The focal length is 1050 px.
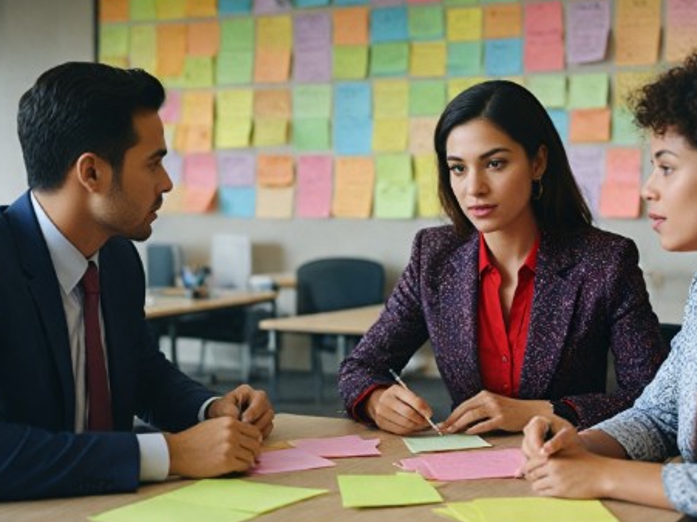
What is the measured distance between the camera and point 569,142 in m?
5.58

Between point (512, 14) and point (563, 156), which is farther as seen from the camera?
point (512, 14)

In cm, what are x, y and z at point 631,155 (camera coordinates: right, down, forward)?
(147, -55, 540)

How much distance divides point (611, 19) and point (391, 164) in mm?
1509

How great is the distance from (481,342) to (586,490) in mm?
740

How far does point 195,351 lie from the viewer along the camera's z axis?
7120mm

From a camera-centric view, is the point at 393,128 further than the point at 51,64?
No

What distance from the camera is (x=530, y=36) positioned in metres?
5.66

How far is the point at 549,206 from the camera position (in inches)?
86.9

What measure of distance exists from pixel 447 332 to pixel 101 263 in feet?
2.38

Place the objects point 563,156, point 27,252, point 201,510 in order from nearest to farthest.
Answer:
point 201,510 → point 27,252 → point 563,156

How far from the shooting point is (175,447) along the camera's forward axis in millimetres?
1582

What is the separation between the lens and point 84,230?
6.04 ft

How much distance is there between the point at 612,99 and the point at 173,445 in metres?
4.37

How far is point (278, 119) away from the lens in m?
6.57

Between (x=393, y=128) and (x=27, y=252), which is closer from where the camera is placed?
(x=27, y=252)

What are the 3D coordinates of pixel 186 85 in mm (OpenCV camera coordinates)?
(-1060, -1148, 6894)

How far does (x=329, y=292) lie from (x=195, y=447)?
14.6 ft

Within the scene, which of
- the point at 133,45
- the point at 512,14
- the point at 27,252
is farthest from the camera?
the point at 133,45

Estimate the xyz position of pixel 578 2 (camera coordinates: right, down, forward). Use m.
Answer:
(1.22, -1.38, 5.53)

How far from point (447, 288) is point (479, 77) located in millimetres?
3823

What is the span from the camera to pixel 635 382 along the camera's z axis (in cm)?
205

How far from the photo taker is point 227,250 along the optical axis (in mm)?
6686
